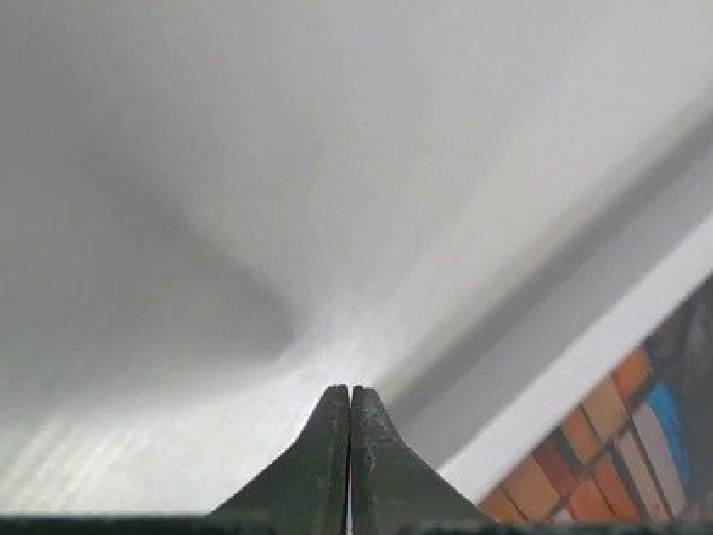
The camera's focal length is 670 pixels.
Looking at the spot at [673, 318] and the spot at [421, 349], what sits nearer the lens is the spot at [421, 349].
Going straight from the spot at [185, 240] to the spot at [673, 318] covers one hundred sixty-two millimetres.
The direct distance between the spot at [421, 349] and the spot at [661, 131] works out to ninety-four millimetres.
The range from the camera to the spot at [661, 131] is one hundred eighty-nine millimetres.
